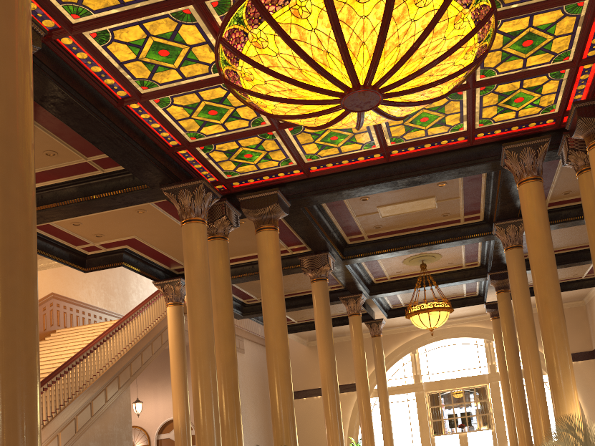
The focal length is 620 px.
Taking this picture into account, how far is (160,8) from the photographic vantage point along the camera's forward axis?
20.6 feet

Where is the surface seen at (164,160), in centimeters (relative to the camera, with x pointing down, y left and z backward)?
(-81, 179, -886)

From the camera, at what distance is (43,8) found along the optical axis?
6169mm

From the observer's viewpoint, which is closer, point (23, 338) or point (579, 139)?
point (23, 338)

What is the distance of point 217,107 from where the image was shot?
799 cm

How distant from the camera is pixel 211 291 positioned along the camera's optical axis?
9599 mm

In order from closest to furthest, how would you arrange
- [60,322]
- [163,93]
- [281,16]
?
[281,16] → [163,93] → [60,322]

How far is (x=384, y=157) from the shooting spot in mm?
9614

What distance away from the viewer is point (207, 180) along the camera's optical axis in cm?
989

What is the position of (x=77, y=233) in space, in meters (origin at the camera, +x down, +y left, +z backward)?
(0.22, 3.85, -11.47)

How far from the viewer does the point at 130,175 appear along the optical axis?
9372 millimetres

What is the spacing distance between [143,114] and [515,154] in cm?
498

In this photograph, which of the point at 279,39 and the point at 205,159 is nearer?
the point at 279,39

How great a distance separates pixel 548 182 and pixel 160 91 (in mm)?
7114

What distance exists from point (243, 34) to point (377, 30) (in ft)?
4.22

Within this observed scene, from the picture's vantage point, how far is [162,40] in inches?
267

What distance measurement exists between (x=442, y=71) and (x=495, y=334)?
46.6 feet

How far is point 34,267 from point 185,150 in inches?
200

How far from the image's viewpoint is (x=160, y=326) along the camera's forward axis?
55.8ft

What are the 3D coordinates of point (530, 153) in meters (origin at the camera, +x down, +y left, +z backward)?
(-0.97, -3.26, -8.83)

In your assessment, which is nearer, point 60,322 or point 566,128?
point 566,128

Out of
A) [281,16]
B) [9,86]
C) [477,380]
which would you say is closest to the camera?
[9,86]

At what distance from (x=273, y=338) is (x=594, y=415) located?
708 inches
